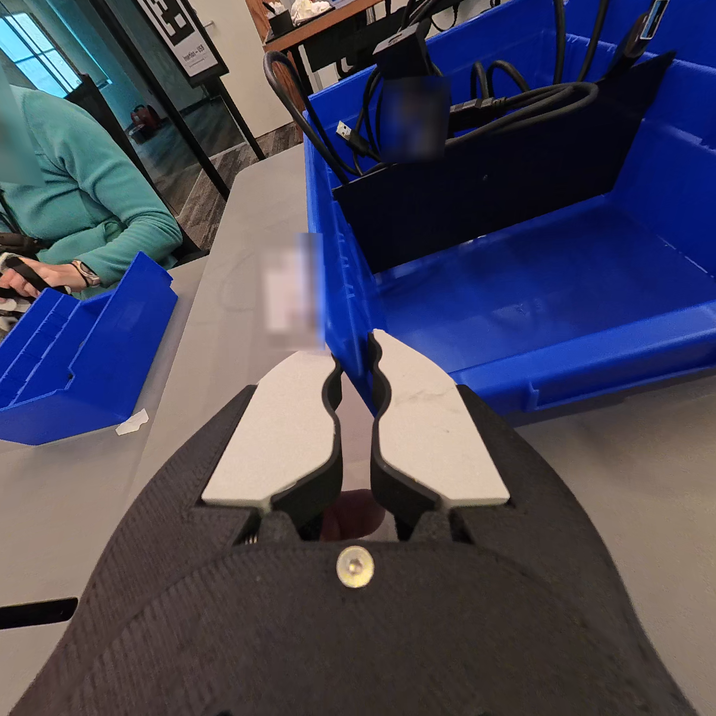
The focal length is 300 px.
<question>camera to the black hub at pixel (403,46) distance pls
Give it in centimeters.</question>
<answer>~18.6 cm</answer>
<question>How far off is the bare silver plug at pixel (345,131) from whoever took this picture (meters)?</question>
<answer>~0.243 m</answer>
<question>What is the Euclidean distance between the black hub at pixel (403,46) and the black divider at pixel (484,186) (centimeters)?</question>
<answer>~9.8 cm</answer>
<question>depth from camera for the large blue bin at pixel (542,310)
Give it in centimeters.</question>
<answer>~18.8 cm</answer>
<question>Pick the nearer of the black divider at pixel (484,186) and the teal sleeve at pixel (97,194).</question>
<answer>the black divider</answer>
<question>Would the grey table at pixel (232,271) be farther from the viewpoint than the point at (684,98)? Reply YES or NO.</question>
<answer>YES</answer>
